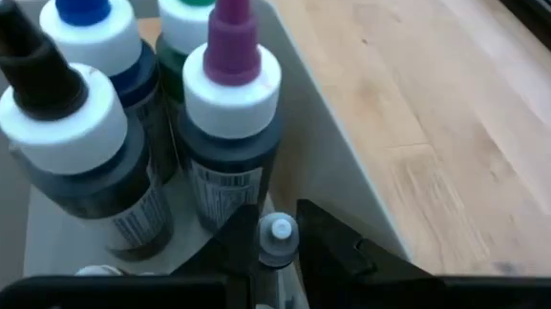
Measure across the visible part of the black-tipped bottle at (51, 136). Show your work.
Real span ~ 3.0 cm
Endpoints: (18, 161), (114, 92)
Span in the image = sqrt((114 - 18)**2 + (161 - 92)**2) = 118 px
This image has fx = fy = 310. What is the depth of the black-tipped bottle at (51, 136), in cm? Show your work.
Depth = focal length * real span / span in the image = 310 * 3.0 / 118 = 7.9 cm
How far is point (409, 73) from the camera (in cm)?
24.0
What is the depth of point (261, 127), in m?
0.087
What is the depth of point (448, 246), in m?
0.165
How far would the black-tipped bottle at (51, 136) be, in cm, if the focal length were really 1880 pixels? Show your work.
Depth = focal length * real span / span in the image = 1880 * 3.0 / 118 = 47.8 cm
